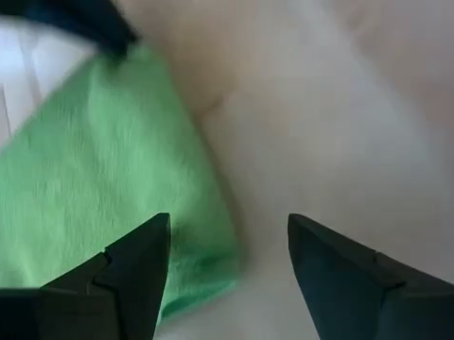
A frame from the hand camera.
Measured from the fingertips, the green towel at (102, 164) is 88 millimeters away.
